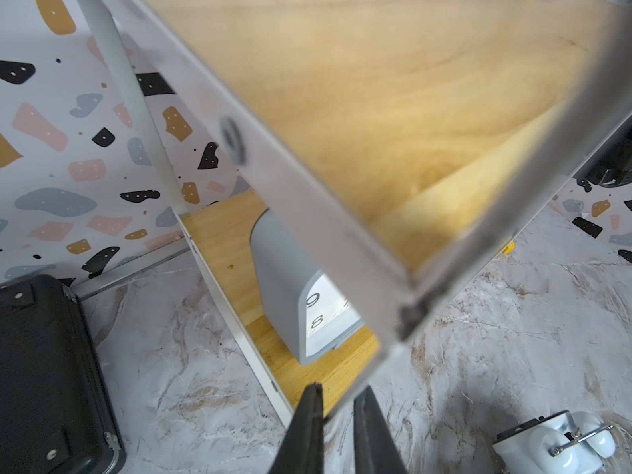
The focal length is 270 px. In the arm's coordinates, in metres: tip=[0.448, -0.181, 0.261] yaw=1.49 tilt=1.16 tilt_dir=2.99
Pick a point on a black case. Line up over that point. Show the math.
Black case: at (38, 425)
Where the gripper would land: (340, 396)
Error right in the picture: about -0.221 m
Error up in the picture: about 0.010 m (measured parallel to the ground, though from here the point appears below the landing spot)
Picture right, in the arm's axes = (cos(yaw), sin(yaw)) = (cos(1.49), sin(1.49)) = (0.081, 0.997)
Picture up, in the arm's axes = (-sin(yaw), cos(yaw)) = (-0.997, 0.081)
Move = error right * picture right + error up * picture up = -0.221 * (0.081, 0.997) + 0.010 * (-0.997, 0.081) = (-0.028, -0.220) m
Target = tip + move = (0.448, -0.181) + (-0.028, -0.220) = (0.420, -0.401) m
Length of the move = sqrt((-0.028)^2 + (-0.220)^2) = 0.222 m
Lined up already (within 0.02 m)? 0.222 >= 0.02, so no
